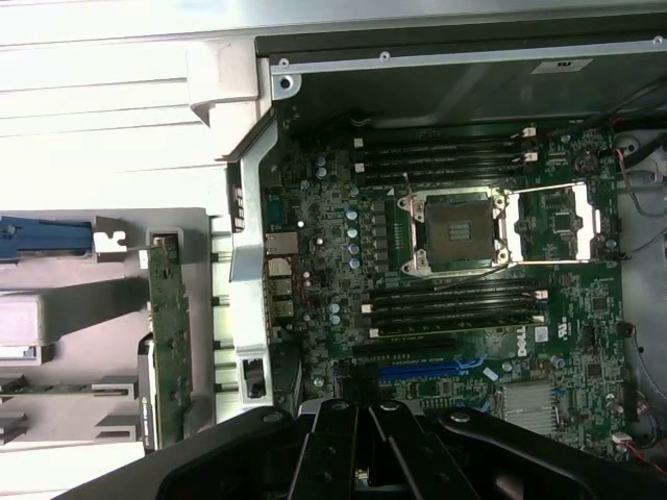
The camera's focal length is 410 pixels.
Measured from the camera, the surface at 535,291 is 34.3 centimeters away.
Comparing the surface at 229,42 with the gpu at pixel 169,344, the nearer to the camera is the surface at 229,42.
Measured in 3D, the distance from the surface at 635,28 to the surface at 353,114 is 17.1 centimeters.
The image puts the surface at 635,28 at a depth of 20.2 centimeters.
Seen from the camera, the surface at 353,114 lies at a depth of 30.7 centimeters.
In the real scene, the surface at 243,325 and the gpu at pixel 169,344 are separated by 13.6 centimeters, point to point.
